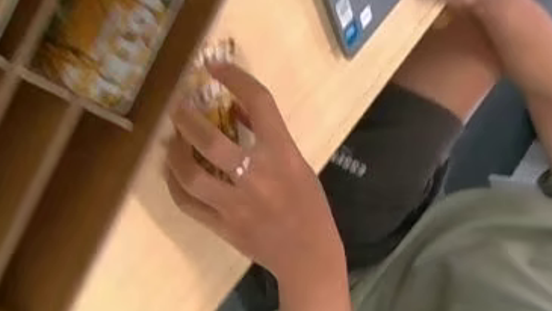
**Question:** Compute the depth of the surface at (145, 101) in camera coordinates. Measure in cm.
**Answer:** roughly 32.9 cm

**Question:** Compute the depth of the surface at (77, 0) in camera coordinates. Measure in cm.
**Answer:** roughly 30.4 cm

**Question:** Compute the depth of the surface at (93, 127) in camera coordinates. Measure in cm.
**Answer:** roughly 33.5 cm

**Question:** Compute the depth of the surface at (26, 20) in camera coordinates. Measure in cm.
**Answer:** roughly 29.0 cm

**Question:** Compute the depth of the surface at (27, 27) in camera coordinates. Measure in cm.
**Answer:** roughly 28.8 cm

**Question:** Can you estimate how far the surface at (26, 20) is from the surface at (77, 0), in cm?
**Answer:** roughly 2.4 cm

